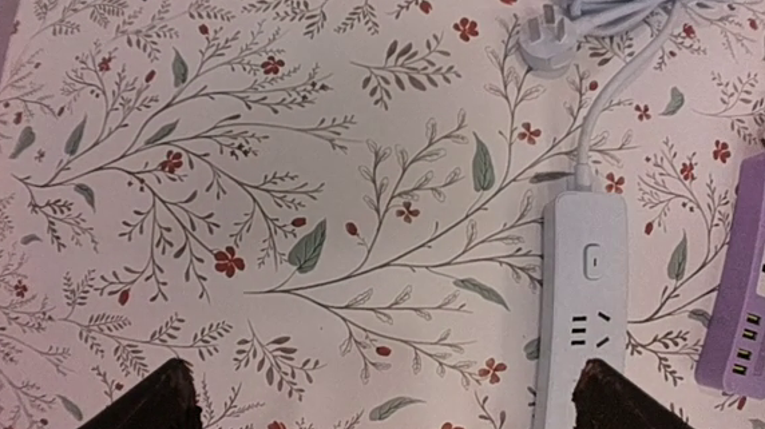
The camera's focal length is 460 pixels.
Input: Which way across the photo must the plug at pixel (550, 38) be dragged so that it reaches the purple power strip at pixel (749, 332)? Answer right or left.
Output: Right
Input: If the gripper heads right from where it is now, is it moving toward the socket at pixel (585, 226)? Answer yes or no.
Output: Yes
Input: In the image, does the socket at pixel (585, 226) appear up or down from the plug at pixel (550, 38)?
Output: Down
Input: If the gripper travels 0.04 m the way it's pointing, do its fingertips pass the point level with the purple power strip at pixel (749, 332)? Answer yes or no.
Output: No
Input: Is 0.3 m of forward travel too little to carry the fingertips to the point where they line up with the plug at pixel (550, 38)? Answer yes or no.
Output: No
